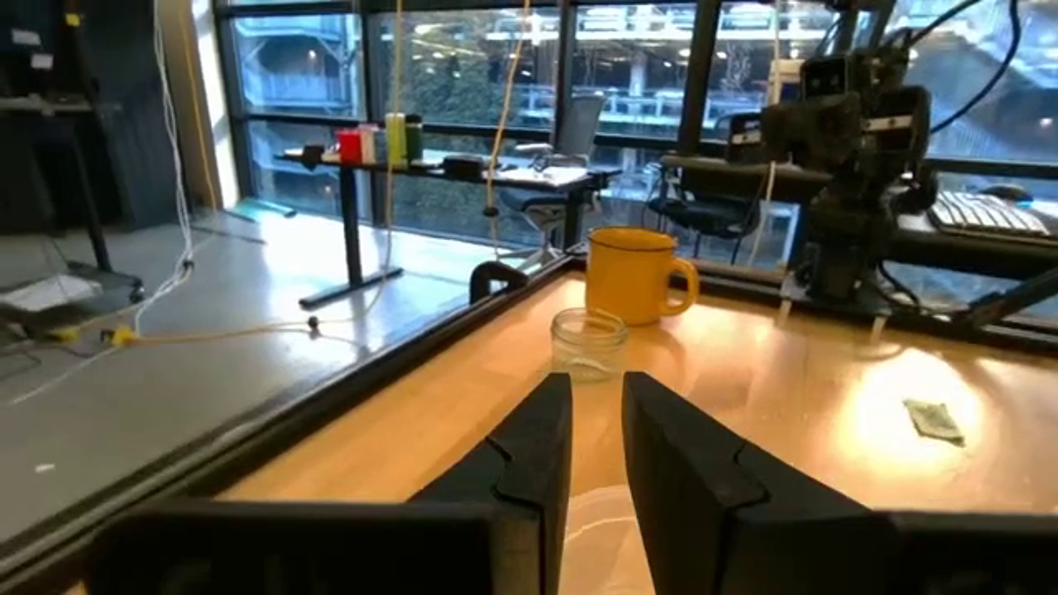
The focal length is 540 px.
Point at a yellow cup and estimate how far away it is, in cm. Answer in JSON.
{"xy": [633, 261], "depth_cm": 59.9}
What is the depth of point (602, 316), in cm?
54.9
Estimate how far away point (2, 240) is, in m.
3.396
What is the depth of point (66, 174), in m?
3.536
